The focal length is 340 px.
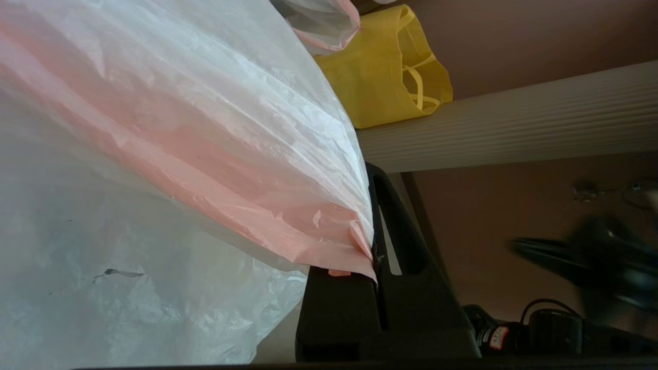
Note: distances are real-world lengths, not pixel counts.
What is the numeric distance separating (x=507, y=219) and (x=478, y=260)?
232mm

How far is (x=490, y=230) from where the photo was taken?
113.8cm

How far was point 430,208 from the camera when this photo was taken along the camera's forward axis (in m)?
1.25

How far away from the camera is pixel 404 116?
29.20 inches

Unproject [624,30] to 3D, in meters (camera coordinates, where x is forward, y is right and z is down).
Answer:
(0.663, 0.596, -0.323)

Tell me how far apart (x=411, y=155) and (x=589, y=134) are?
333mm

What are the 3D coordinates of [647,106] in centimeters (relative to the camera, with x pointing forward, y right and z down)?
(51.9, 50.2, -13.3)

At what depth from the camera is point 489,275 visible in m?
1.24

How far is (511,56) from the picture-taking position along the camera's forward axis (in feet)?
2.54

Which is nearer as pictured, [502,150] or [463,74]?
[502,150]

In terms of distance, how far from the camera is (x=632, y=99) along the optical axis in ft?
1.74

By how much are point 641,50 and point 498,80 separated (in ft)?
0.85

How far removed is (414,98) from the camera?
691 mm

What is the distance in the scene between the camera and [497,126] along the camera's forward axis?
0.65 m

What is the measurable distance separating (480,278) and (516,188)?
0.44 metres

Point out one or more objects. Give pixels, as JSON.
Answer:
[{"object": "bag", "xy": [329, 242]}]

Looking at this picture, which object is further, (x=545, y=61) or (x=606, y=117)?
(x=545, y=61)
